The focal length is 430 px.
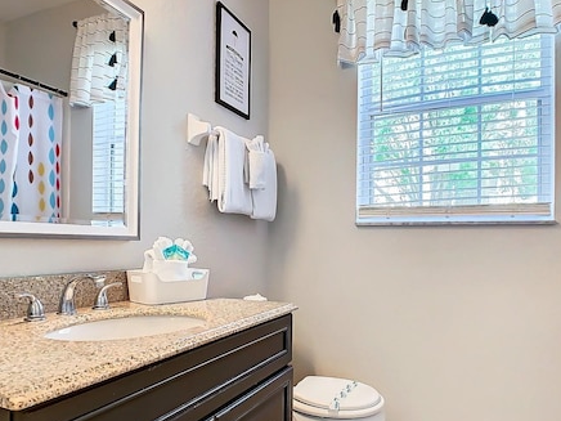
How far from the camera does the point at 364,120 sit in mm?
2365

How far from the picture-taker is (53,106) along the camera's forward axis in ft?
4.20

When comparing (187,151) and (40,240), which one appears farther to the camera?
(187,151)

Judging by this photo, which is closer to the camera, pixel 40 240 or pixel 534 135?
pixel 40 240

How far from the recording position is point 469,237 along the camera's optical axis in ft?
6.89

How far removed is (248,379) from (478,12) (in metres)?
1.96

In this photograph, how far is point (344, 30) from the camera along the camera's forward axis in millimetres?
2339

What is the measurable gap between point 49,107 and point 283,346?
3.27 feet

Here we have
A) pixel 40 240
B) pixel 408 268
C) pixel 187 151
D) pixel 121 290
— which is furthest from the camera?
pixel 408 268

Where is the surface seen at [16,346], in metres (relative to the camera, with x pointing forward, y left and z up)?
(0.79, 0.49, -0.26)

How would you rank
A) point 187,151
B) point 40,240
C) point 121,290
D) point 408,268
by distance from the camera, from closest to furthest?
point 40,240, point 121,290, point 187,151, point 408,268

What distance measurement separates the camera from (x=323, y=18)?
2463 mm

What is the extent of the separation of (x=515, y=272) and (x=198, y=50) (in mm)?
1747

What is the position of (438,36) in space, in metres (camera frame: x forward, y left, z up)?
(2.16, -0.76, 0.83)

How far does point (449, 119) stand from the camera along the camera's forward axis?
7.19ft

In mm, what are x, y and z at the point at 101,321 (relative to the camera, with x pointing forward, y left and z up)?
(1187, 502, -311)

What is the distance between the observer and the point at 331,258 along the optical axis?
2.36m

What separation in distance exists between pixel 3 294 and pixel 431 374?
1.90 m

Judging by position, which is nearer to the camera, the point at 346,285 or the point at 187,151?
the point at 187,151

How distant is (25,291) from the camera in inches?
43.5

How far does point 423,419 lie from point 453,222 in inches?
39.4

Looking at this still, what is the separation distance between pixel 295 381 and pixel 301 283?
21.5 inches

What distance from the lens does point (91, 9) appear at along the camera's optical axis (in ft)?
4.61
